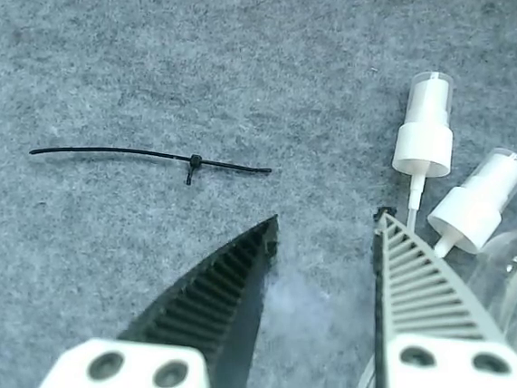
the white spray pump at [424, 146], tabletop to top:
0.8 inches
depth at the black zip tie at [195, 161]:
7.2 inches
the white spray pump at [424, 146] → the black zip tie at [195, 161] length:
3.9 inches
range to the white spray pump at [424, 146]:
6.4 inches
